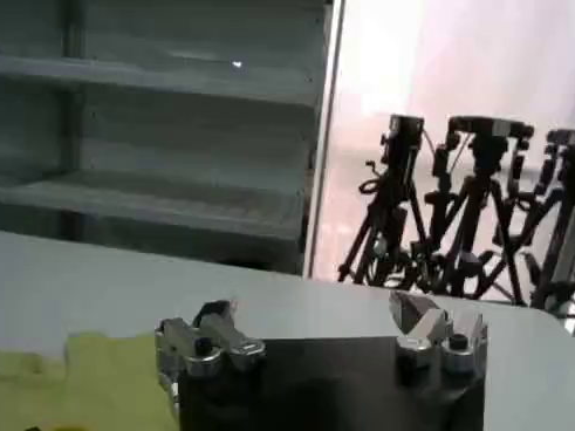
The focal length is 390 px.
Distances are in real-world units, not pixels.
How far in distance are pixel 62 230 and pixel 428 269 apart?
4.376 ft

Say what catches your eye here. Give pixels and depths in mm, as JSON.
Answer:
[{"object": "T-shirt", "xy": [60, 381], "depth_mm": 353}]

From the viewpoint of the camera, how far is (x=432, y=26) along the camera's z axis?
4.604 feet

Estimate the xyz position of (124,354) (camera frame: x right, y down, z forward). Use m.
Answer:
(-0.164, 0.140, 0.397)

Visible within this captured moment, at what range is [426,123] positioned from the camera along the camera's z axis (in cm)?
149.1

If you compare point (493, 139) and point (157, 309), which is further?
point (493, 139)

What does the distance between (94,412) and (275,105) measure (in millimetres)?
1176

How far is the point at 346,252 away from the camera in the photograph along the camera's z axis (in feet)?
5.138

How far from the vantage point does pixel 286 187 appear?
1.416 metres

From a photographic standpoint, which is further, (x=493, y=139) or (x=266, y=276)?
(x=493, y=139)

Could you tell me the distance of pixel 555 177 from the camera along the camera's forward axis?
1.202m

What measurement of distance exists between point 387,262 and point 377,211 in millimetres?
155

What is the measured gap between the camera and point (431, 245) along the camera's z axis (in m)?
1.131

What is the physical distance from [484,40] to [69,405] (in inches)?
63.89

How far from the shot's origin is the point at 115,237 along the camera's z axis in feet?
4.952

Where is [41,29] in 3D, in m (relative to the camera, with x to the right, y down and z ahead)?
(-0.775, -0.585, 1.271)

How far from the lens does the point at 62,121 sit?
1.418m

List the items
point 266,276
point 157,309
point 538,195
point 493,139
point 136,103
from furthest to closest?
point 136,103 → point 538,195 → point 493,139 → point 266,276 → point 157,309
